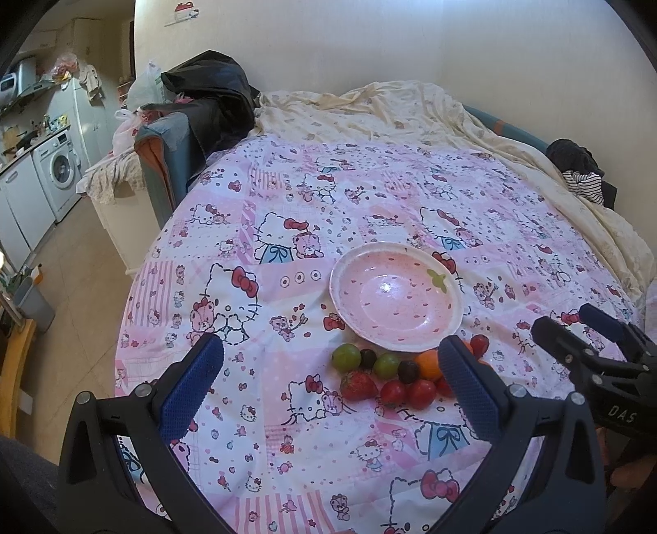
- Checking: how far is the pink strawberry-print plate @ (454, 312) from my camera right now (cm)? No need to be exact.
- 33 cm
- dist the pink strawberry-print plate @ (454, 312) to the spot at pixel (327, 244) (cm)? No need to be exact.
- 23 cm
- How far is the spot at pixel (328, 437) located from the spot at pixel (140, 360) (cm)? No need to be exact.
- 24 cm
